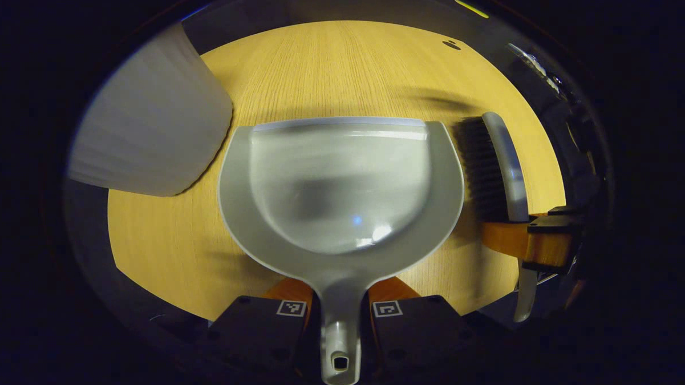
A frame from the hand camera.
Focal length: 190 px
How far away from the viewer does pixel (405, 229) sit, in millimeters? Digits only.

130

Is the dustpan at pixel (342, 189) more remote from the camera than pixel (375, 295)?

yes

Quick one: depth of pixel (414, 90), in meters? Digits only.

0.150

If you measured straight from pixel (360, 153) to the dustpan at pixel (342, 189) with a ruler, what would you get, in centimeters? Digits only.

3.4

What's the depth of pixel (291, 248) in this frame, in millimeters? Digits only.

124

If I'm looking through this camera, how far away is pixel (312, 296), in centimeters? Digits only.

8.5

